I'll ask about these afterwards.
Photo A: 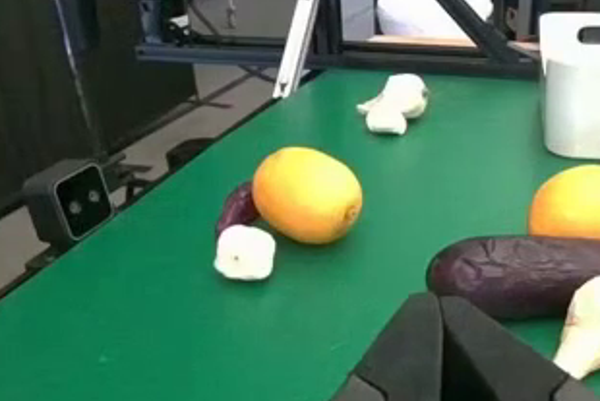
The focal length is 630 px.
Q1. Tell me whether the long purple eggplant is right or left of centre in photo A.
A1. right

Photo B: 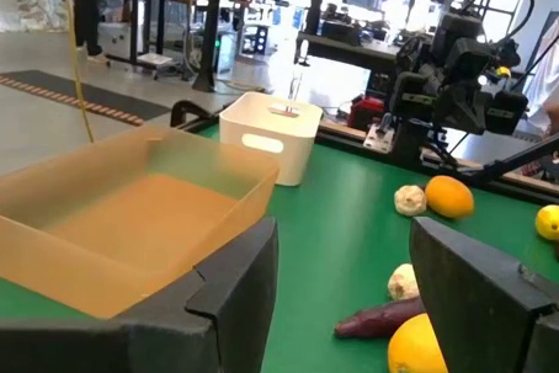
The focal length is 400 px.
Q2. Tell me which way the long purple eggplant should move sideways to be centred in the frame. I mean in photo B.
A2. left

